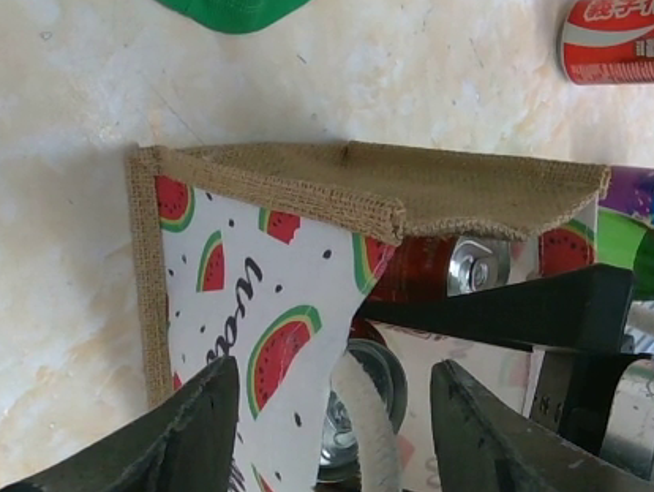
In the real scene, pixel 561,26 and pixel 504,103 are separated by 9.3 cm, point to point.
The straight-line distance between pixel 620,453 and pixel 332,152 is 22.6 cm.
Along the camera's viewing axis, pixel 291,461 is 20.7 cm out.
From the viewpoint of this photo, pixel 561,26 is 49.3 cm away.
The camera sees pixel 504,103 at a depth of 45.9 cm.
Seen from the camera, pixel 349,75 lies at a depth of 35.6 cm.
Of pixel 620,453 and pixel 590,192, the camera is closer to pixel 620,453.
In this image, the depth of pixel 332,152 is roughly 34.5 cm.
